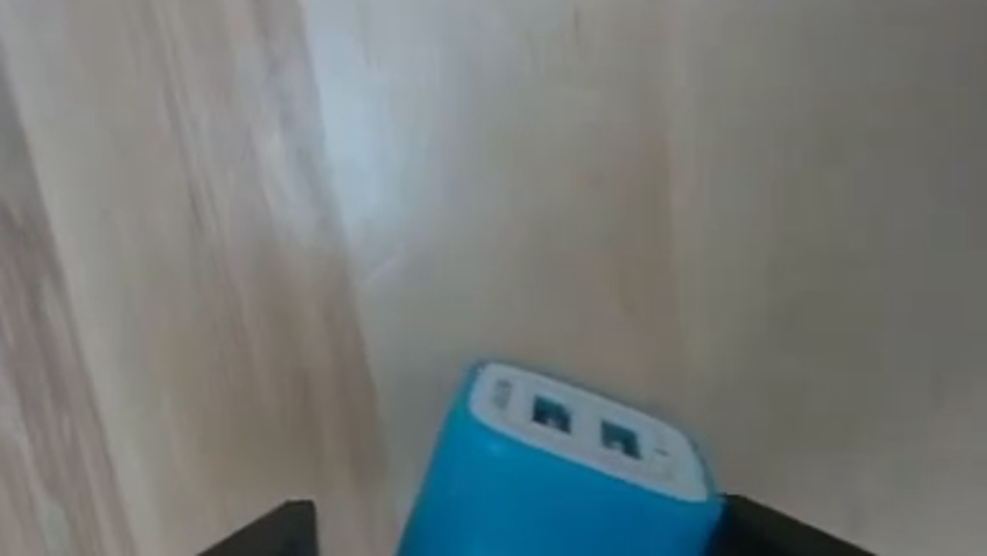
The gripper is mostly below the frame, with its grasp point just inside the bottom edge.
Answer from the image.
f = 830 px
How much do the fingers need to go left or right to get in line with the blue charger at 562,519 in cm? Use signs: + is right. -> 0.2
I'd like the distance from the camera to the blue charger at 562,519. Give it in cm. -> 8.9
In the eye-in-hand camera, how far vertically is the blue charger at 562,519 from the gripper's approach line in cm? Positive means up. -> 1.2
